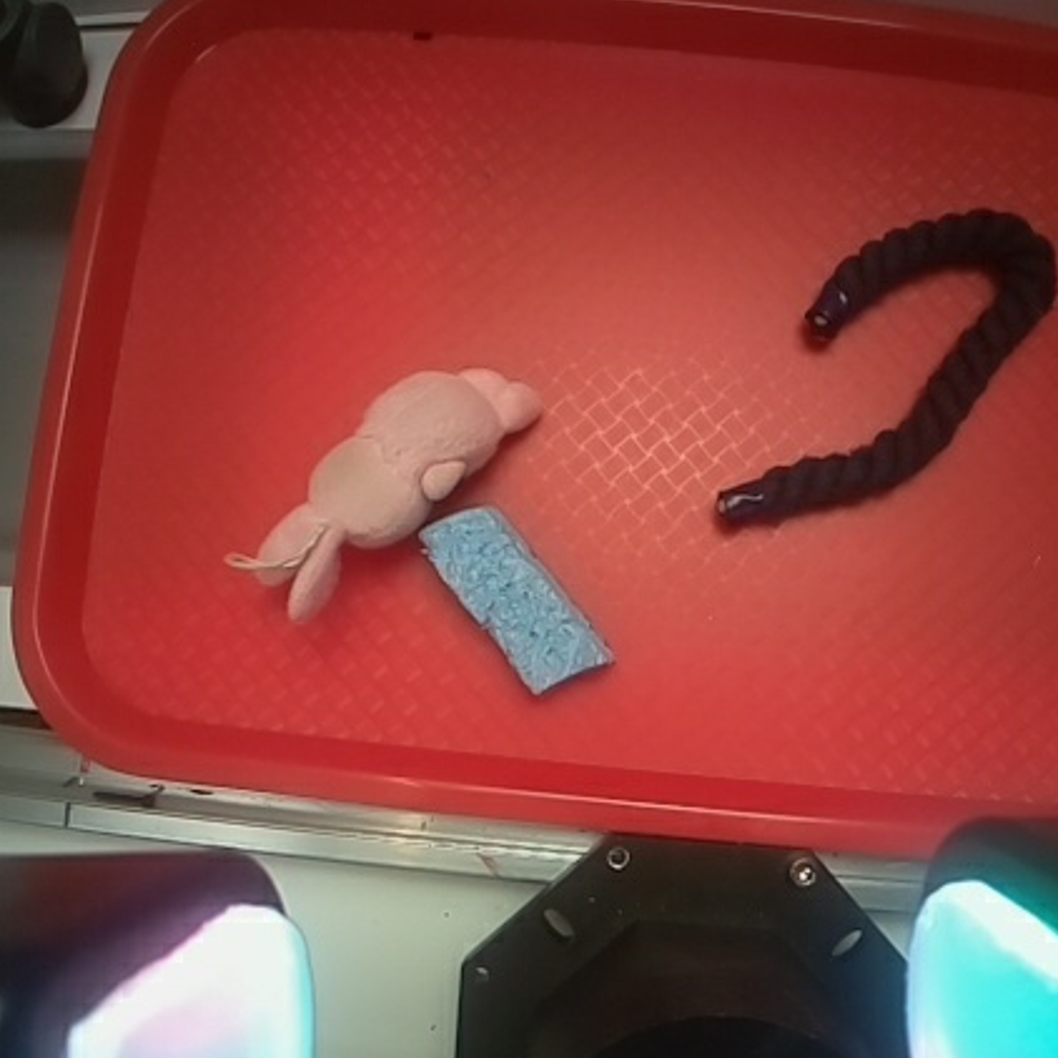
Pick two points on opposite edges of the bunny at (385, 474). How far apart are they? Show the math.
True size ≈ 10.2 cm
Endpoints: (266, 586), (496, 372)
Size in the image = sqrt((496 - 266)^2 + (586 - 372)^2) = 314 px
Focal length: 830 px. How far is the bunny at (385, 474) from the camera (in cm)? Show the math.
Depth = focal length * true size / size in the image = 830 * 10.2 / 314 = 27.0 cm
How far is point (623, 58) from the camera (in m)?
0.307
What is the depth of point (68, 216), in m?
0.309
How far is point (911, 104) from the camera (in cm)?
30.3
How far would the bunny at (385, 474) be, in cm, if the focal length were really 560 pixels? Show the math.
Depth = focal length * true size / size in the image = 560 * 10.2 / 314 = 18.2 cm
